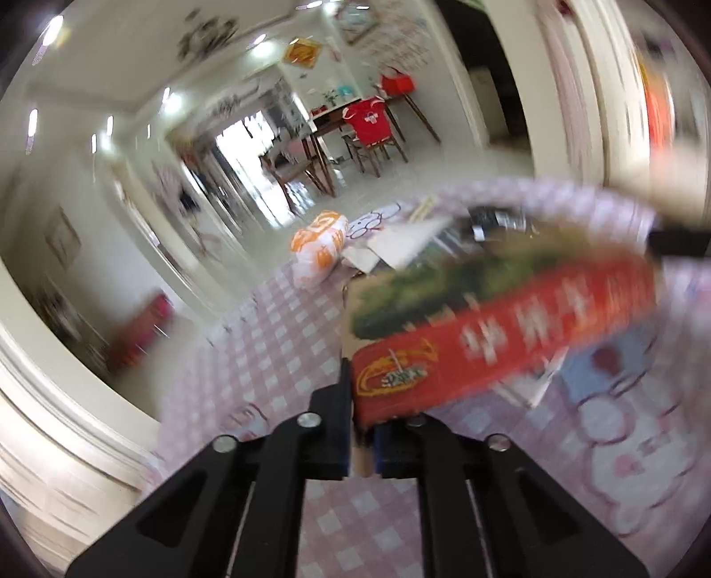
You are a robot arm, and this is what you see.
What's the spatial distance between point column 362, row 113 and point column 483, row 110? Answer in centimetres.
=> Approximately 120 centimeters
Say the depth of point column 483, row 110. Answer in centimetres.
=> Approximately 201 centimeters
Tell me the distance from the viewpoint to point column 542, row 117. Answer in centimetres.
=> Approximately 106 centimeters
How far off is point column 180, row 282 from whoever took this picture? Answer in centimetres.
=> Approximately 270 centimeters
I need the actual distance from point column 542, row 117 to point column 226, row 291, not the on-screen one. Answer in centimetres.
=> Approximately 274 centimeters
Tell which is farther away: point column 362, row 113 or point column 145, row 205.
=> Point column 145, row 205
